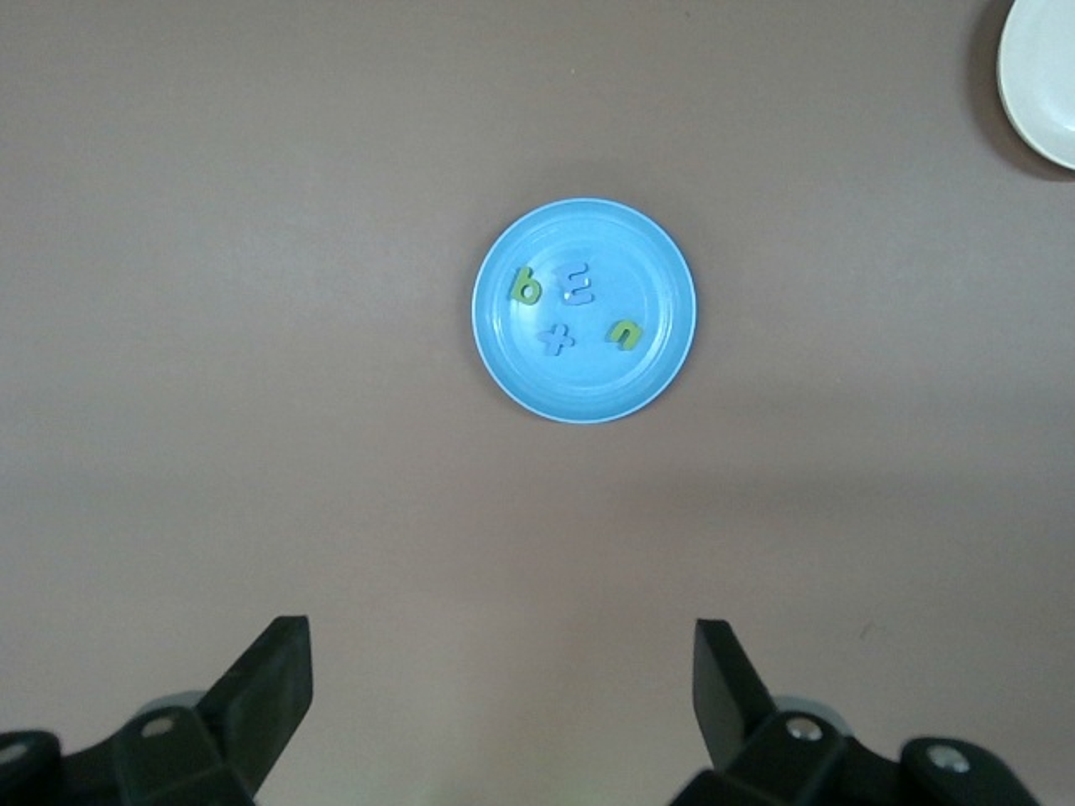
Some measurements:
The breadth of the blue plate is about 19.9 cm.
